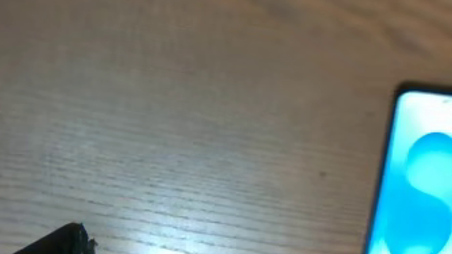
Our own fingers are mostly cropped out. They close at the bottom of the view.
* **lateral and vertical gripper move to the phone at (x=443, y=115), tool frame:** 0.113 metres to the right; 0.076 metres down
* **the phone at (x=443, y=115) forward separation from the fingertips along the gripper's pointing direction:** 0.199 metres
